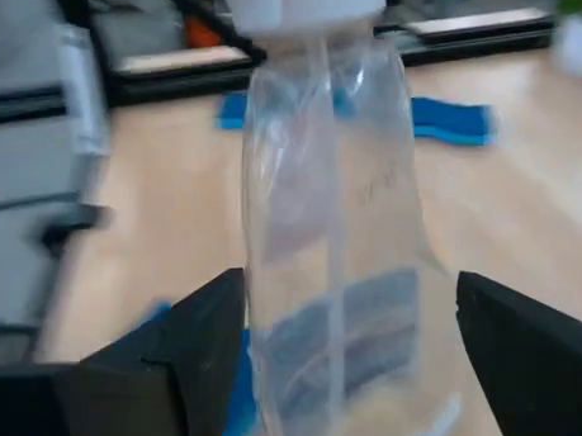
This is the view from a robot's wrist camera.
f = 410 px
- What's the depth of the spot at x=136, y=148 in this frame?
- 474 millimeters
- Find how much deeper the spot at x=400, y=32 is than the spot at x=154, y=333 in this image.
- 537 millimeters
- Relative to the camera, is the spot at x=76, y=131 nearer than the spot at x=563, y=389?
- no
- how far apart the spot at x=76, y=131 and the spot at x=563, y=389
- 567 millimeters
- Let me know whether the spot at x=571, y=34 is farther from the camera than 240 millimeters.
- yes
- Find out if the spot at x=542, y=32 is farther than 260 millimeters from the camera
- yes
- Length of the straight line joining the spot at x=542, y=32 and the spot at x=571, y=34?
- 83 millimeters
